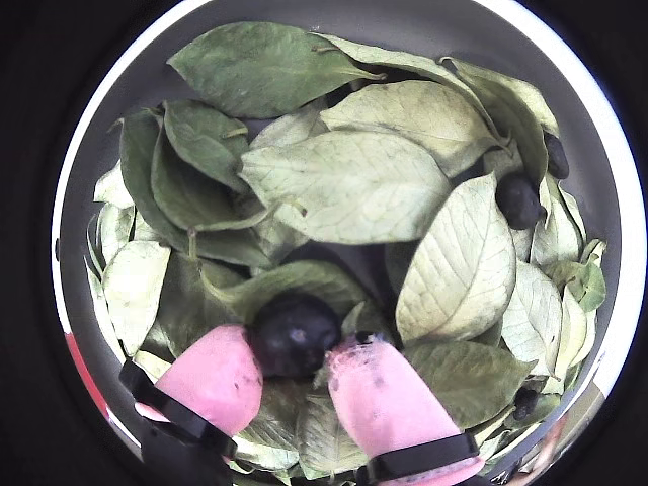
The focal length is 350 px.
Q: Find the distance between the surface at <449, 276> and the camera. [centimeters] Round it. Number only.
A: 9
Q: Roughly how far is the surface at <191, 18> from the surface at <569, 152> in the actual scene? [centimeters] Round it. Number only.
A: 12
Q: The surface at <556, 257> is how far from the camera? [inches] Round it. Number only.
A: 4
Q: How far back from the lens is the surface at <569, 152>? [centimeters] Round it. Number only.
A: 11
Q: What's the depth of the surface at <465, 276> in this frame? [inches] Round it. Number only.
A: 4
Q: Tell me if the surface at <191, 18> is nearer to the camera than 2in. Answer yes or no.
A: no
